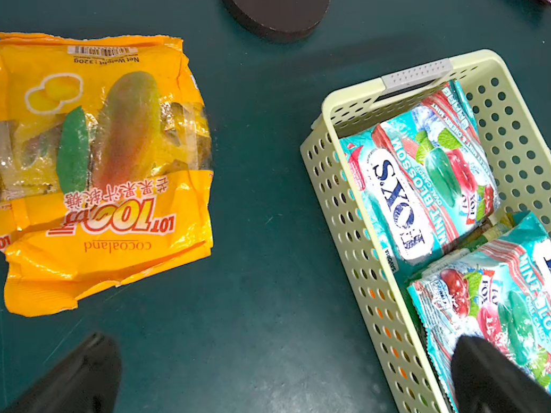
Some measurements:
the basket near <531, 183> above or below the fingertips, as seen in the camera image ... above
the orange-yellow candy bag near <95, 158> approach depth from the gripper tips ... 154 millimetres
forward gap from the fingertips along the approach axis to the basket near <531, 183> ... 233 millimetres
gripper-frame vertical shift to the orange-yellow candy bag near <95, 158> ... down 25 millimetres
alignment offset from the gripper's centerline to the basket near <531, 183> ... right 237 millimetres / down 91 millimetres
